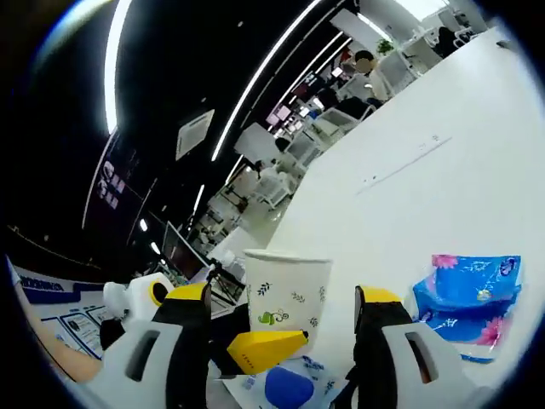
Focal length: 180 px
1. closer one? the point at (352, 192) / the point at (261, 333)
the point at (261, 333)
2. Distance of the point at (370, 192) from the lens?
about 0.396 m
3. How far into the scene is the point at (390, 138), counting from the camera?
about 0.462 m
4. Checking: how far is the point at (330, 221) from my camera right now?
about 0.472 m
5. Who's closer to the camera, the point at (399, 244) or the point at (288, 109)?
the point at (399, 244)
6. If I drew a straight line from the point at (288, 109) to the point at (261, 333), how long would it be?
about 3.612 m
